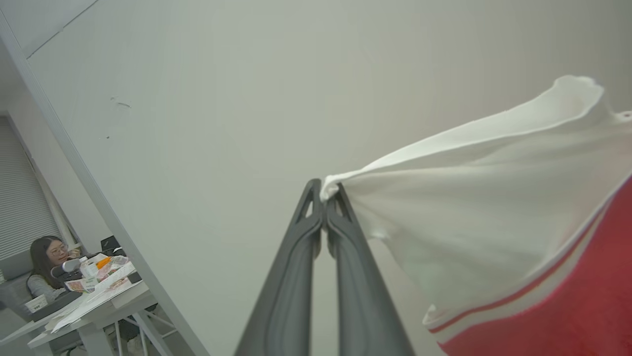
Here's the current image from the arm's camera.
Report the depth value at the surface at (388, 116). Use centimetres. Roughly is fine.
32
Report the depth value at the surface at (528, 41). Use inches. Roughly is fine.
14
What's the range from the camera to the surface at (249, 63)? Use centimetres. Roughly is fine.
32
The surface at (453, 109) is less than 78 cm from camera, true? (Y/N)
Y
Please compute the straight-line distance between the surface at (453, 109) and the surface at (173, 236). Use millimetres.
476
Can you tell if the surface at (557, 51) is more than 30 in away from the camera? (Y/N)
N
